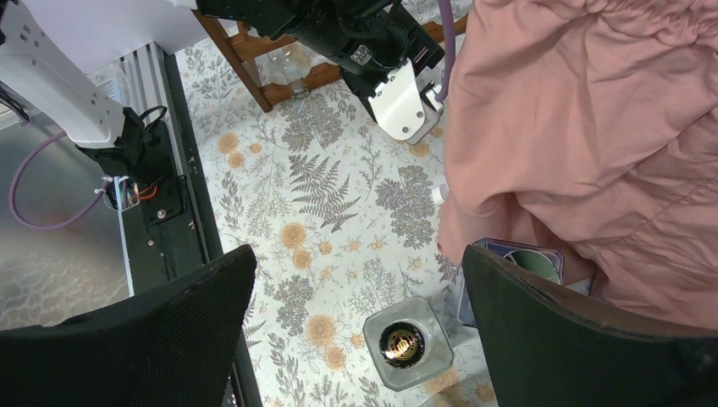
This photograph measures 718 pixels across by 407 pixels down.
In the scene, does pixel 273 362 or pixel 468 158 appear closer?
pixel 468 158

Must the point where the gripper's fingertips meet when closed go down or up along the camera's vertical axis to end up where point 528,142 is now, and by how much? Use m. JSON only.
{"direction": "up", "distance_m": 0.063}

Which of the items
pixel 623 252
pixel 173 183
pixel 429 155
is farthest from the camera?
pixel 173 183

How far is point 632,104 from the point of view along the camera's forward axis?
0.694ft

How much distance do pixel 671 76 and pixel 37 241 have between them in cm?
87.6

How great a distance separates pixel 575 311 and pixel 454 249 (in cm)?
35.1

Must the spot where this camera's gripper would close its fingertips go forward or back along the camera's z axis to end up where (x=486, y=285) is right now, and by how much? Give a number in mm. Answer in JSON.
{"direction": "back", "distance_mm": 25}

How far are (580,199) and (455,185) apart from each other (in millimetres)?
107

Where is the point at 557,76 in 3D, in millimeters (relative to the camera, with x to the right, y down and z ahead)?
(121, -81, 225)

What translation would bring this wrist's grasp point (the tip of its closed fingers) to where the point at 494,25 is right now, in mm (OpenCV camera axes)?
(80, -127, 68)

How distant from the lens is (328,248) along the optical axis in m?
0.552

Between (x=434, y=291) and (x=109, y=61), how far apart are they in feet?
2.618

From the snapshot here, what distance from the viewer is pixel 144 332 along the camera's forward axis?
0.074 metres

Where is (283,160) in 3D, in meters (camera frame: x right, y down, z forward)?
(-0.133, -0.079, 0.614)

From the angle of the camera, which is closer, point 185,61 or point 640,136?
point 640,136

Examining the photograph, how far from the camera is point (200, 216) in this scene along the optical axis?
1.994ft

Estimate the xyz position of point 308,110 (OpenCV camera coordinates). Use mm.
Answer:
(-94, -169, 638)

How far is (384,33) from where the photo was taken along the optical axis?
1.144 ft

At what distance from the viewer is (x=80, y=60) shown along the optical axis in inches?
28.90

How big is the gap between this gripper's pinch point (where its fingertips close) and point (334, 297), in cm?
39.5

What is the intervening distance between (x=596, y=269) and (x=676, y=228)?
0.165m

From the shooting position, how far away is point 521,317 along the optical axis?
0.321 feet

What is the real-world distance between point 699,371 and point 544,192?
238mm

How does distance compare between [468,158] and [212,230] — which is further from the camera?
[212,230]

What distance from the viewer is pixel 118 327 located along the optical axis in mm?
68

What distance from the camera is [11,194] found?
2.254 feet

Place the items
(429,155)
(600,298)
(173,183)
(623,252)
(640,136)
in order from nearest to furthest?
1. (640,136)
2. (623,252)
3. (600,298)
4. (429,155)
5. (173,183)
